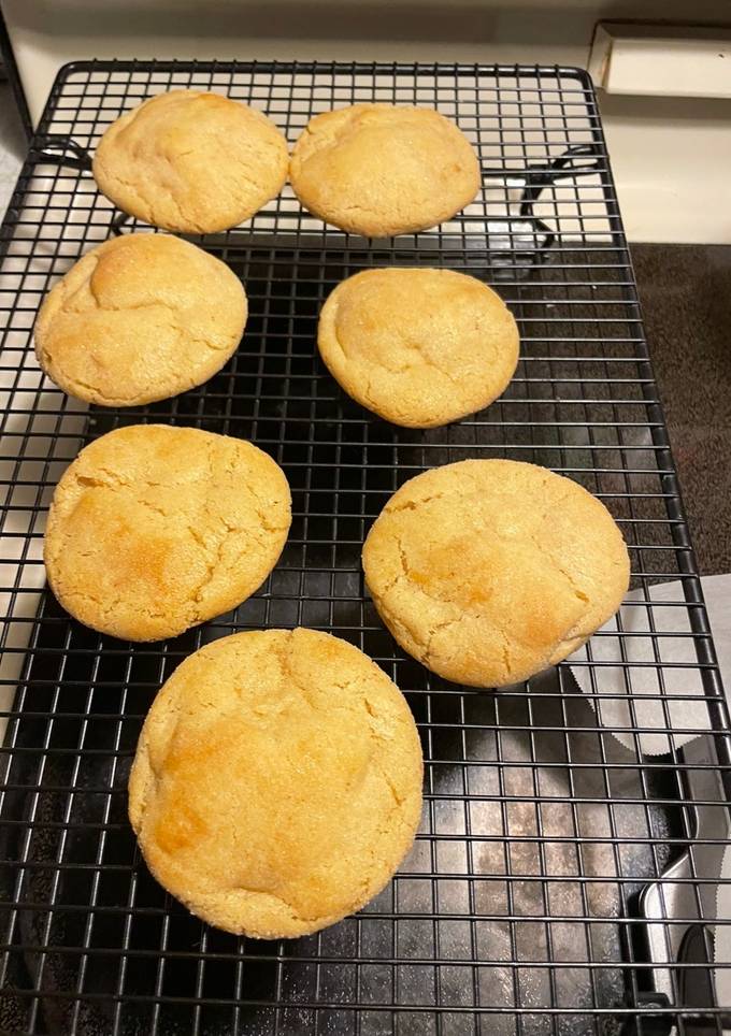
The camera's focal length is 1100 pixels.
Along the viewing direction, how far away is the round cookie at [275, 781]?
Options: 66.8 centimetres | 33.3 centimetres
33.3 centimetres
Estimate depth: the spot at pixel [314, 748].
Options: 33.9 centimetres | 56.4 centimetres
33.9 centimetres
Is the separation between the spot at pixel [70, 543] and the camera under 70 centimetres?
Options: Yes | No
Yes
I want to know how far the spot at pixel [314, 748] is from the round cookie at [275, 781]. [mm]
16 millimetres
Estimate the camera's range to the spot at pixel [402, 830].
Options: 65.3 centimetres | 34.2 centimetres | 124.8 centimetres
34.2 centimetres
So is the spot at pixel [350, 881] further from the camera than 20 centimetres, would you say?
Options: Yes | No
Yes
